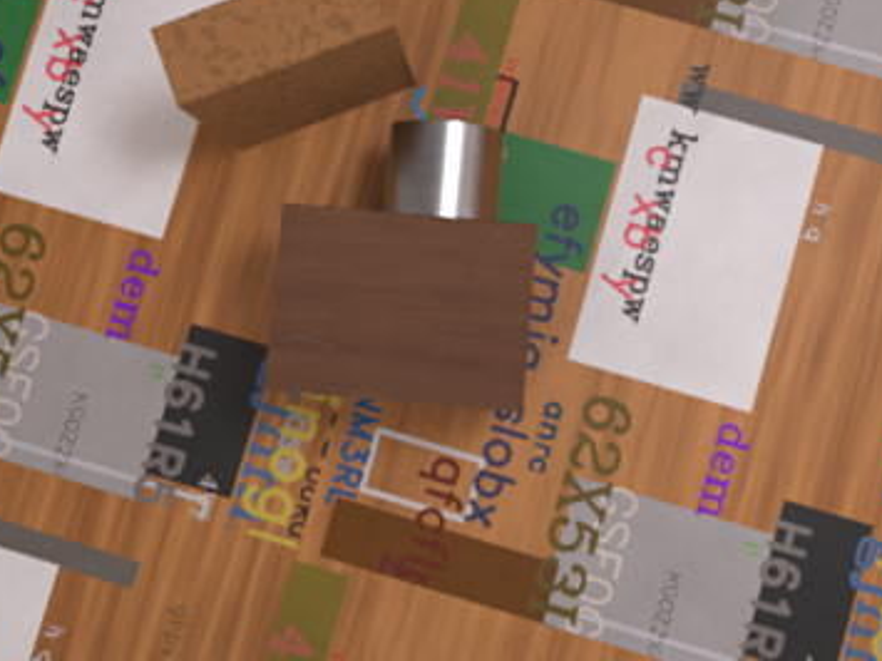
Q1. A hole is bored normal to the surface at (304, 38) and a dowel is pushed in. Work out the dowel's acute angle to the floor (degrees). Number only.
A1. 89

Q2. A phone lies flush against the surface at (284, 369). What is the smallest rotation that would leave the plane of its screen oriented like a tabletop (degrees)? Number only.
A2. 0

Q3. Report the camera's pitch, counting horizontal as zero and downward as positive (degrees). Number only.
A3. 87

